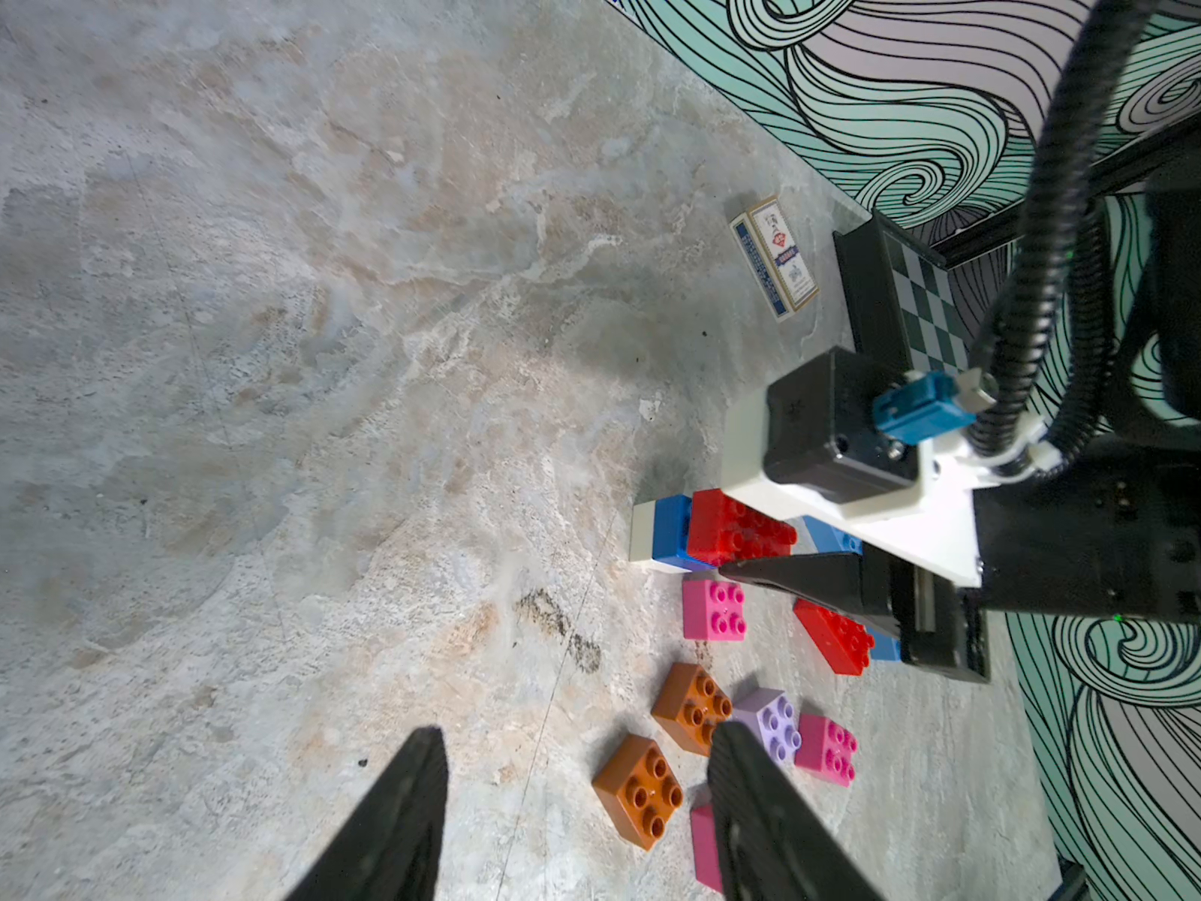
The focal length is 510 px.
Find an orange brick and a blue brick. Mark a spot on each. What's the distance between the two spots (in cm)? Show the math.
Orange brick: pixel (638, 786), depth ≈ 23.7 cm
Blue brick: pixel (672, 508), depth ≈ 27.3 cm
Offset across the image ≈ 12.1 cm
Depth offset = 27.3 − 23.7 = 3.6 cm
Straight-line distance = √(offset across the image² + depth offset²) = √(12.1² + 3.6²) = 12.6 cm
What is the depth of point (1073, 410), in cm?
15.8
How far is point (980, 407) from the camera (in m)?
0.121
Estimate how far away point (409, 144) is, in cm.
26.7
